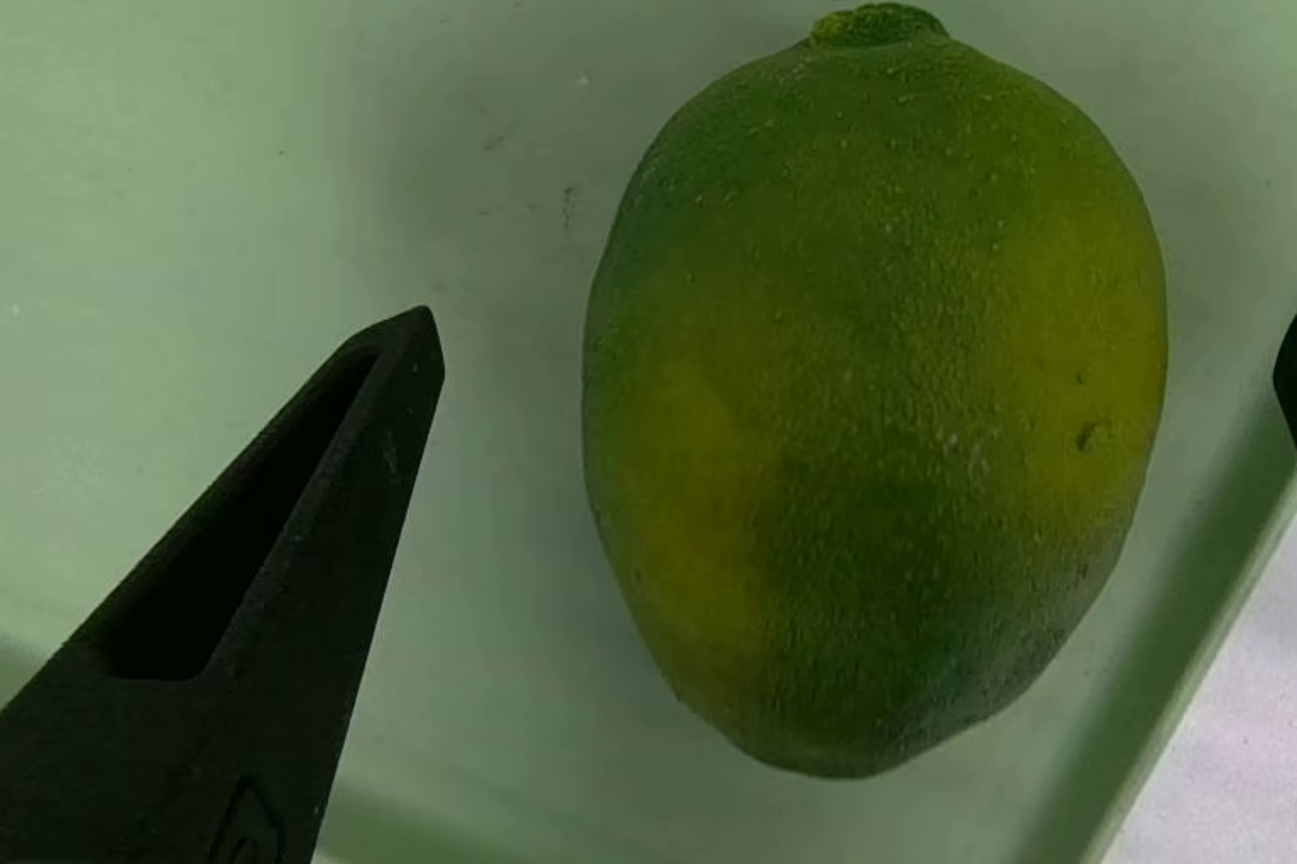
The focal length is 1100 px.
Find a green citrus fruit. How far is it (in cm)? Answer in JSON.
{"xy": [871, 391], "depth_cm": 9.6}
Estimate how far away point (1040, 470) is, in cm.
10.0
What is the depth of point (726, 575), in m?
0.105
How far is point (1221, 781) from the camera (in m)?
0.171
